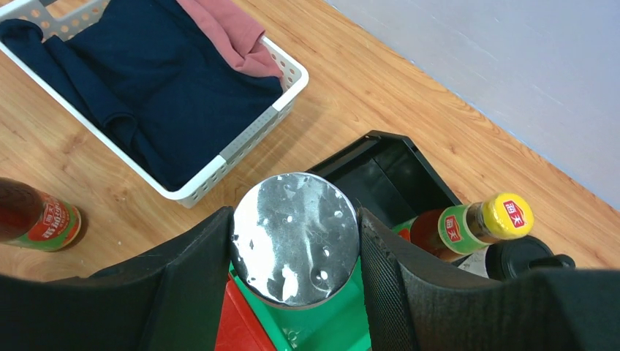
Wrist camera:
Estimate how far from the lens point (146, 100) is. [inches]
14.1

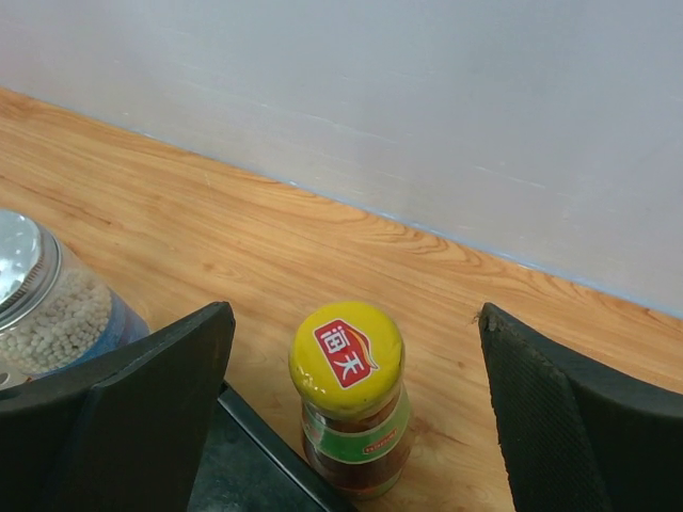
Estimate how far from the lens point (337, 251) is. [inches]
14.5

